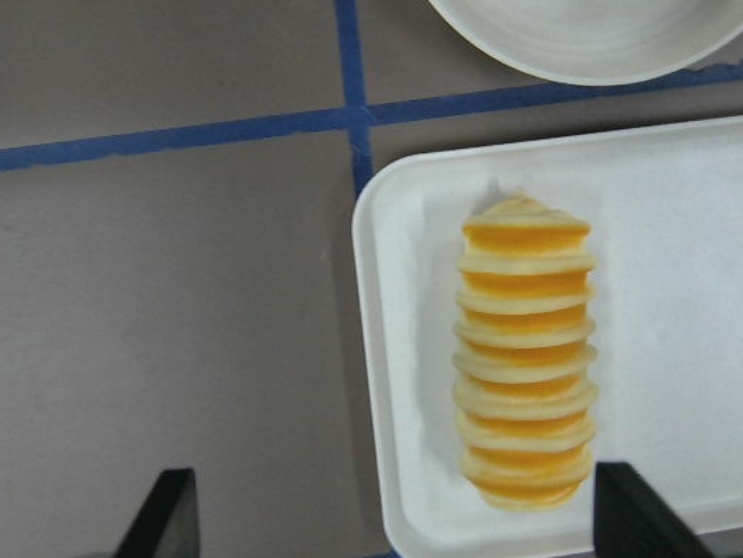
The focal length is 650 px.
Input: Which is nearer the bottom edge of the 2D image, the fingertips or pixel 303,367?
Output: the fingertips
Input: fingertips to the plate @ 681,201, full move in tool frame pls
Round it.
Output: right by 6in, up by 2in, forward by 7in
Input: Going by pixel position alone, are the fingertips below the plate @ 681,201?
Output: yes
